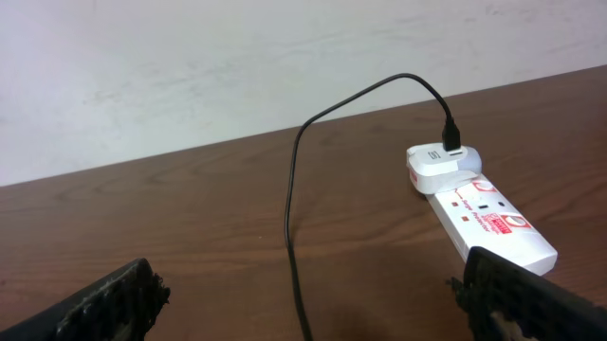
Question: How much distance separates the camera from pixel [379, 227]? Give it in centimeters. Just the number.
Answer: 33.5

Question: Where along the depth axis is pixel [197, 279], counting from the camera? Give it in centimeters. Just the number.
Answer: 33.0

Question: Along the viewing direction, how far away is pixel [578, 274]? Give it in centimeters. Just the number.
Answer: 24.4

Question: How far is pixel [380, 52] to pixel [129, 150]? Give it in centimeters. Just the number.
Answer: 54.3

Question: Pixel [167, 206] — depth? Give it in centimeters. Just the number.
Answer: 47.3

Question: Report the depth value at pixel [129, 150]. Give it in centimeters. Just the number.
Answer: 65.0

